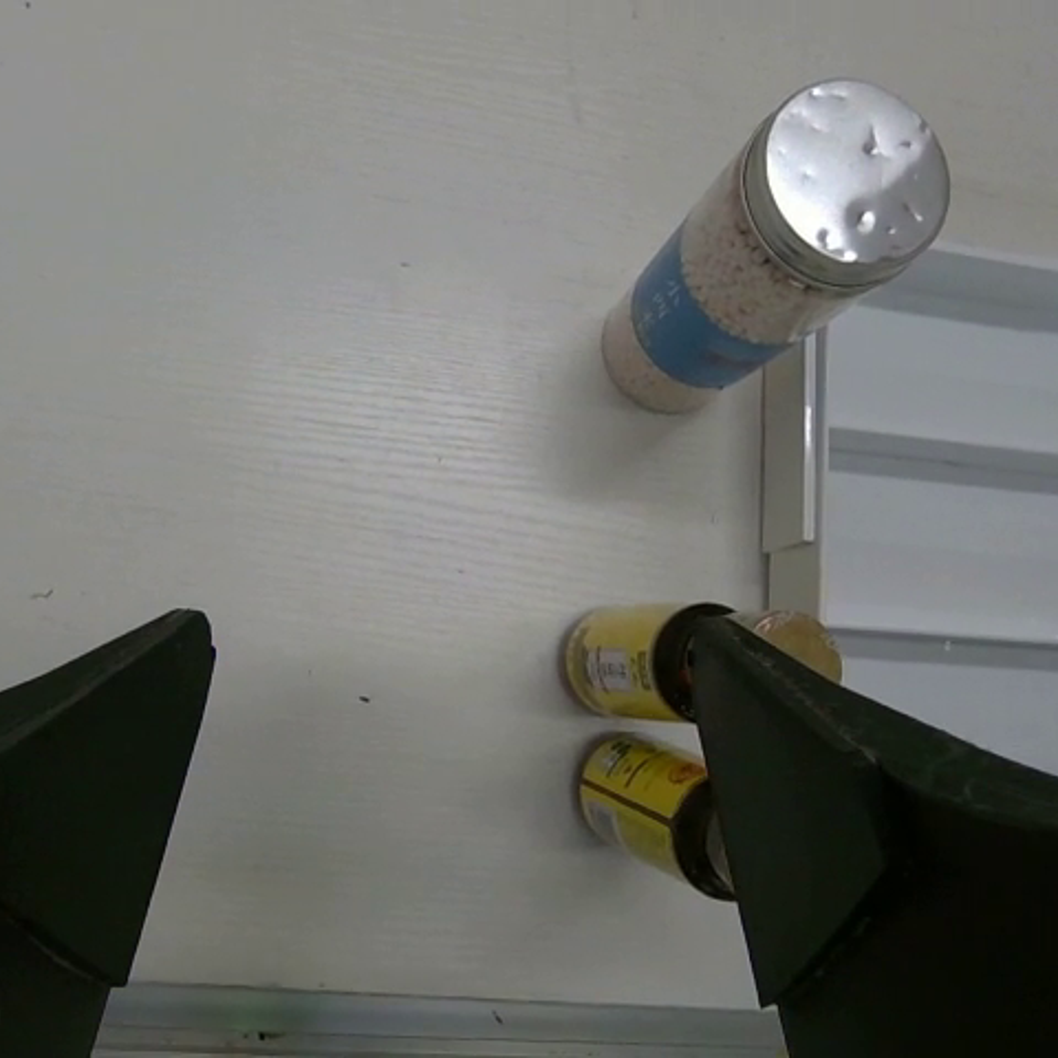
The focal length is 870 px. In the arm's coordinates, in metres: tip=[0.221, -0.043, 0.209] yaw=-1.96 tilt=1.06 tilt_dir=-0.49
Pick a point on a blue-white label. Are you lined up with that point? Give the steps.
Blue-white label: at (682, 340)
Going straight down, the gripper lands at: (370, 661)
Error right in the image ≈ 0.104 m
Error up in the image ≈ 0.114 m
Image right, in the arm's axes = (cos(yaw), sin(yaw)) = (cos(-1.96), sin(-1.96)) = (-0.379, -0.925)
Image up, in the arm's axes = (-sin(yaw), cos(yaw)) = (0.925, -0.379)
Move = error right · image right + error up · image up = 0.104 · (-0.379, -0.925) + 0.114 · (0.925, -0.379) = (0.066, -0.139) m
New position = tip + move = (0.221, -0.043) + (0.066, -0.139) = (0.287, -0.182) m
Length of the move = √(0.066² + (-0.139)²) = 0.154 m
Lined up (within 0.02 m)? 0.154 ≥ 0.02, so no
